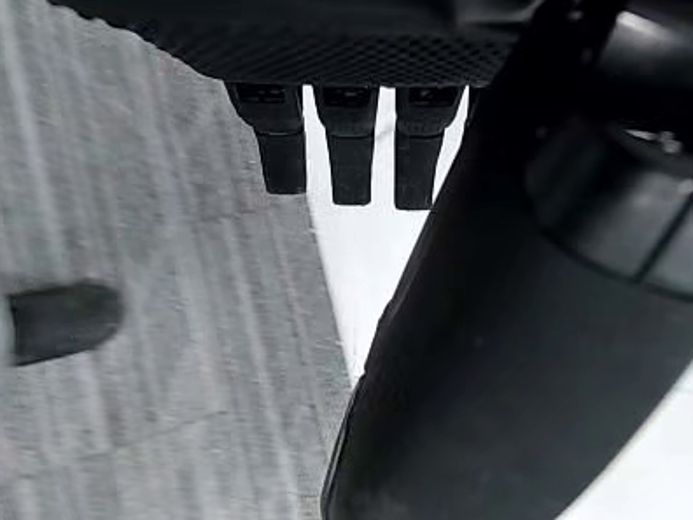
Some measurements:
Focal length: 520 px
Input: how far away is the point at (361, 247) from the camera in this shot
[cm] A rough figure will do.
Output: 55
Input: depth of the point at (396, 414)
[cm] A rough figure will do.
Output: 6
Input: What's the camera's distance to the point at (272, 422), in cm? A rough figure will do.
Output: 61
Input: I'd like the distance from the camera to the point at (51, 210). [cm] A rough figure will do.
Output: 56
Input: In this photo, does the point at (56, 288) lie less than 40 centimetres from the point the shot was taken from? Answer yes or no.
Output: no
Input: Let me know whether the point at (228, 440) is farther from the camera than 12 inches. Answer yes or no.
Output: yes
